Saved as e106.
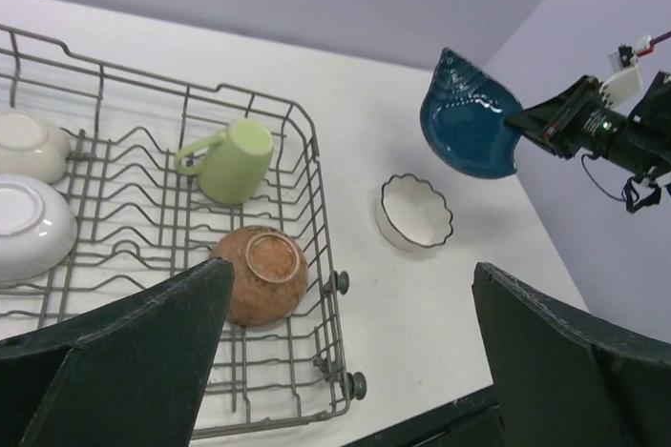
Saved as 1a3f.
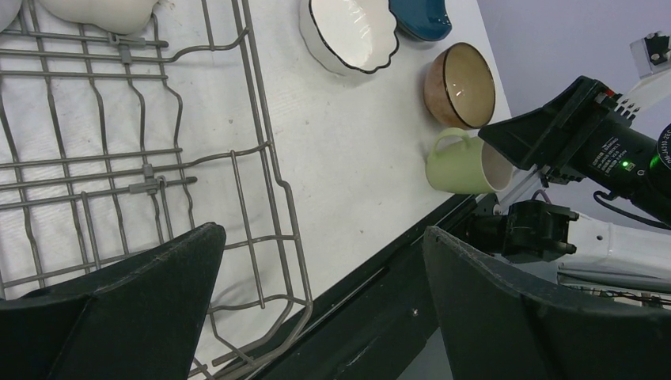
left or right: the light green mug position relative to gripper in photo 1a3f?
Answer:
right
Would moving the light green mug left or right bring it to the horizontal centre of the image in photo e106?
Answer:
right
